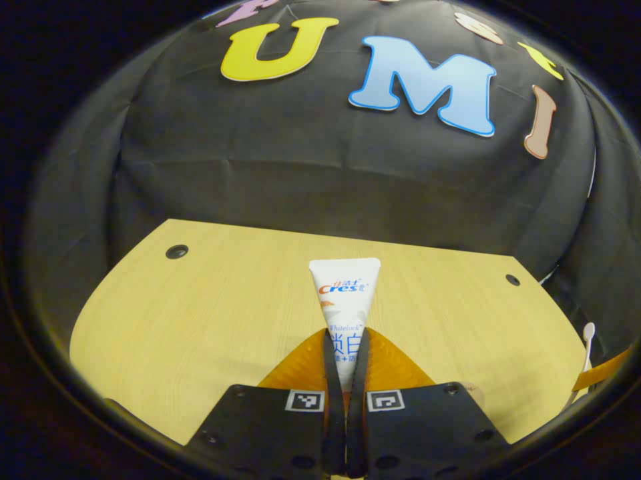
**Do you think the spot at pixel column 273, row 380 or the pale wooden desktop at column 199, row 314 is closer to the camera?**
The spot at pixel column 273, row 380

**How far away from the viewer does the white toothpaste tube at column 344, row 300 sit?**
134 millimeters

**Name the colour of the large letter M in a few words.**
Light blue.

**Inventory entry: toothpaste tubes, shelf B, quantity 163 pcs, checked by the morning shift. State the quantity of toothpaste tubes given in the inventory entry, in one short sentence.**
The entry gives a quantity of 163 pcs.

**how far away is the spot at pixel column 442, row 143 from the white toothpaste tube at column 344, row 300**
530 millimeters

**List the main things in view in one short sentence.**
A gripper holding a Crest tube, a table, a dark backdrop and colourful letters are in view.

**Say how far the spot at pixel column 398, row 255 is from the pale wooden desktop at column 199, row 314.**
468 millimeters

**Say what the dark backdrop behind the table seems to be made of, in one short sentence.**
It seems to be made of fabric.

